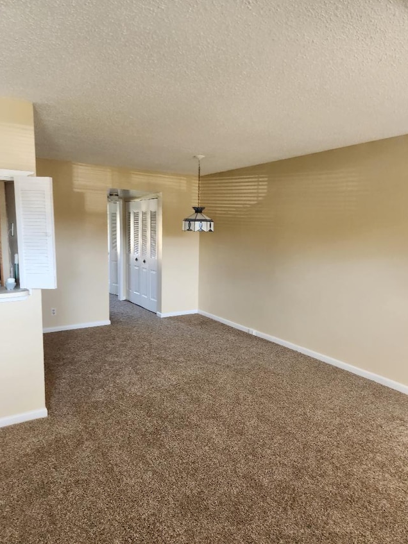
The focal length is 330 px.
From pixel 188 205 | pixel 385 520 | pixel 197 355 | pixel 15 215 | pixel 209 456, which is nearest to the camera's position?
pixel 385 520

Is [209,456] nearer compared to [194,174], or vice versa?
[209,456]

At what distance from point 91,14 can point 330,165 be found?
10.5 feet

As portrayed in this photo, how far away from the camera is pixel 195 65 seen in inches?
76.5

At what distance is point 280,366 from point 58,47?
3632mm

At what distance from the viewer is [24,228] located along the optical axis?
2644mm

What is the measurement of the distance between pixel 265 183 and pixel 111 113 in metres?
2.67

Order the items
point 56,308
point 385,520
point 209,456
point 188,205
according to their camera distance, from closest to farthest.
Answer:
point 385,520
point 209,456
point 56,308
point 188,205

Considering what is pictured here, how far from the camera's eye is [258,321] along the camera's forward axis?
16.7ft

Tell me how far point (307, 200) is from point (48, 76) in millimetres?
3152

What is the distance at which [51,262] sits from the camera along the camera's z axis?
8.98 ft

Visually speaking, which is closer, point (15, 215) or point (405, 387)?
point (15, 215)

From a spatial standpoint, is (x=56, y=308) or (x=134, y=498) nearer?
(x=134, y=498)

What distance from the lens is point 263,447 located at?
2499 millimetres

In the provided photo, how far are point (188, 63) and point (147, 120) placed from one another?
1.10 metres

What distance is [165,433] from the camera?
2642 mm

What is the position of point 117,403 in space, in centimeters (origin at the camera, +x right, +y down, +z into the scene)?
(-80, 122, 309)

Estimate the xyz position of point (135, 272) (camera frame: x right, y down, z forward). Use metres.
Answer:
(-1.46, 0.02, 7.05)

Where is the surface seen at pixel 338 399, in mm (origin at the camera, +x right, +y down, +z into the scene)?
(1306, 1238, 3240)

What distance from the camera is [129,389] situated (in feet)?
11.1

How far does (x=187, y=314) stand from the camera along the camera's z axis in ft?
20.9

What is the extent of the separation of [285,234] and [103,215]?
9.51ft

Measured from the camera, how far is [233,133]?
333 cm
